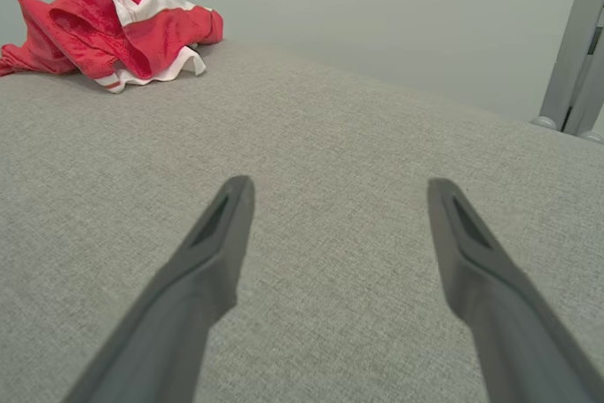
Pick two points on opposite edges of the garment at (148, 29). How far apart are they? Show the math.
True span ~ 21.0 cm
Edges: (22, 14), (221, 39)
Span in the image = sqrt((221 - 22)**2 + (39 - 14)**2) = 201 px
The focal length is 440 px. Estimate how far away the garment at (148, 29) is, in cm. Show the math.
Distance from the camera = focal length * true span / span in the image = 440 * 21.0 / 201 = 46.0 cm
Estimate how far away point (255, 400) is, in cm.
17.9
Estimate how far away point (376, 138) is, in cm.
34.0
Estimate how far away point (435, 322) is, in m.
0.204
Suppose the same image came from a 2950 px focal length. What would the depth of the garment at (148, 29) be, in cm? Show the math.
Distance from the camera = focal length * true span / span in the image = 2950 * 21.0 / 201 = 308.2 cm
